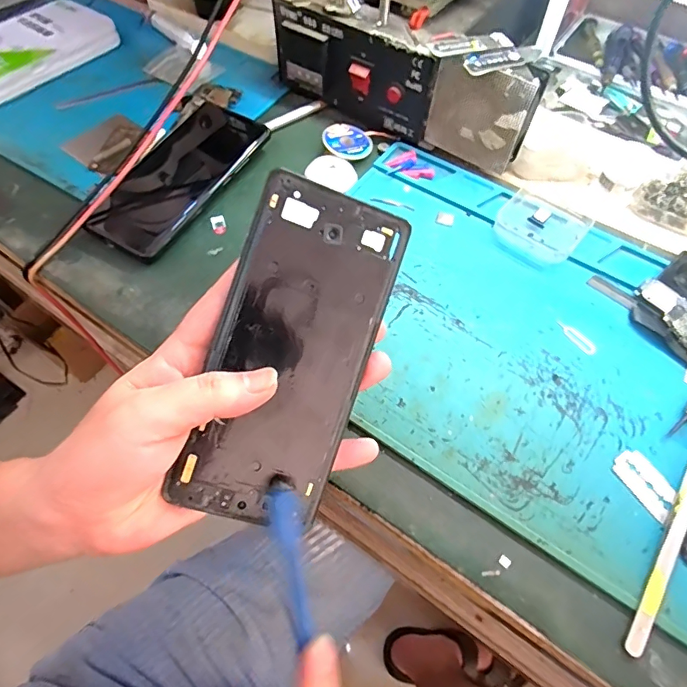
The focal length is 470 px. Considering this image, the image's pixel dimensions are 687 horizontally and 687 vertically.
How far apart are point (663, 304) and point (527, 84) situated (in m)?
0.19

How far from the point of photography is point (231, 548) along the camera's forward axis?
0.49 m

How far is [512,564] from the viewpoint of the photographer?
255 millimetres

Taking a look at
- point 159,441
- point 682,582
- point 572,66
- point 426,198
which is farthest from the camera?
point 572,66

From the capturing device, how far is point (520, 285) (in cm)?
35.1

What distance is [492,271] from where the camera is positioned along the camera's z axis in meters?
0.36

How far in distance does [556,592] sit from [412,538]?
0.259 ft

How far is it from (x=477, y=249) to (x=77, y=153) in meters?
0.36

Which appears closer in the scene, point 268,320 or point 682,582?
point 268,320

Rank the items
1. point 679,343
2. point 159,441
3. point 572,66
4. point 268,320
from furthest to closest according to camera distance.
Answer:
point 572,66 > point 679,343 > point 268,320 > point 159,441

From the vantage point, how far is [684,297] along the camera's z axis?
0.34 m

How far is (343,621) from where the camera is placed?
1.589 feet

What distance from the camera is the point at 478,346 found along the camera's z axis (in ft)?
1.06

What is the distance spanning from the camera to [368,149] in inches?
16.69

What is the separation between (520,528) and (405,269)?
0.629ft

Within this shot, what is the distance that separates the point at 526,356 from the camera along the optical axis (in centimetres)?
32.0

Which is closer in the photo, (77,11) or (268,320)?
(268,320)

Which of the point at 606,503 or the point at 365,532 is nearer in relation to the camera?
the point at 606,503

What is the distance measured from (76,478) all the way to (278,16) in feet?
1.33

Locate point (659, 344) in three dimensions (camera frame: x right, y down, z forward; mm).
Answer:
(219, 1, 323)

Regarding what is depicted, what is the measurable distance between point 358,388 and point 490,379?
0.390 ft

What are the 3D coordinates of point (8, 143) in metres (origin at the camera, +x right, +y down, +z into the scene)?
(-0.309, -0.184, 0.430)

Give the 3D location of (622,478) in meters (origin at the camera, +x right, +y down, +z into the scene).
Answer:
(0.166, 0.080, 0.277)
